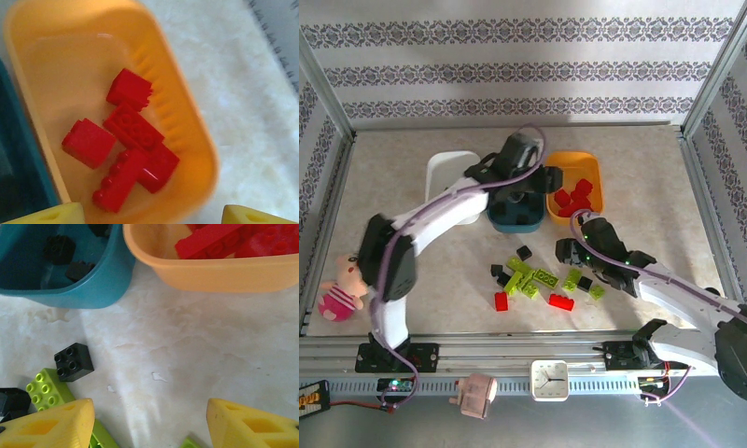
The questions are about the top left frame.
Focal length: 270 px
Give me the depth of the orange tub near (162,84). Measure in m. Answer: Looks like 0.32 meters.
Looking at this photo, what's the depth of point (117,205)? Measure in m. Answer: It's about 0.25 meters away.
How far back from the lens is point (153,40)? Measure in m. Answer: 0.31 meters.
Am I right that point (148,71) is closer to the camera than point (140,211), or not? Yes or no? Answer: No
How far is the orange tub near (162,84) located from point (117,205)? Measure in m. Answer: That's roughly 0.15 meters.
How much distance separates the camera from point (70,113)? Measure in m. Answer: Estimated at 0.29 meters.
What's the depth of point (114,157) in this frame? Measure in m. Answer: 0.30 meters.
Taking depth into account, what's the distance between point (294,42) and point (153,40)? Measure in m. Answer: About 0.38 meters, straight-line.
